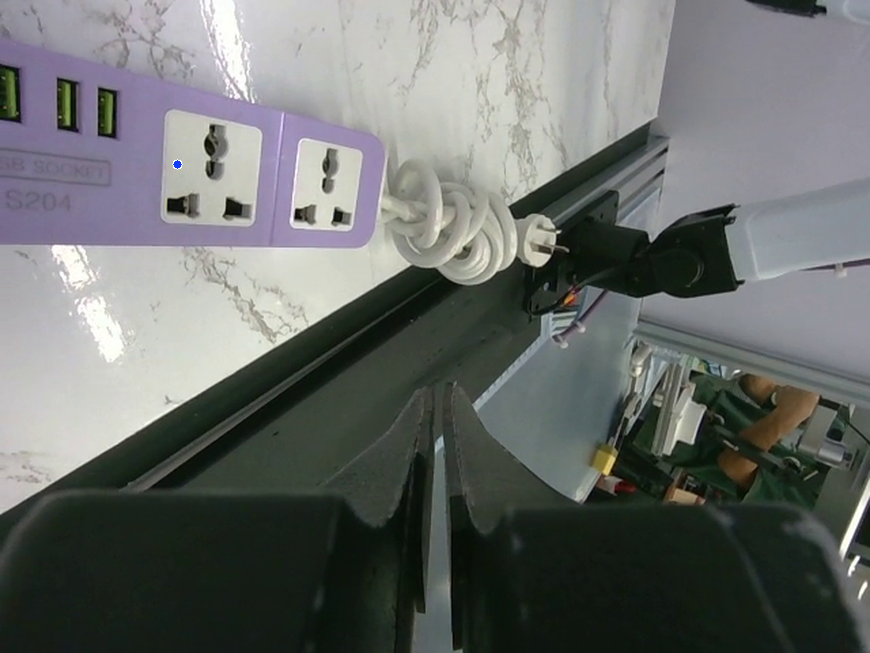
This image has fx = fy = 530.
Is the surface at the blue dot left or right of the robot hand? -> left
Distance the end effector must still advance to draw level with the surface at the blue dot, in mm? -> 61 millimetres
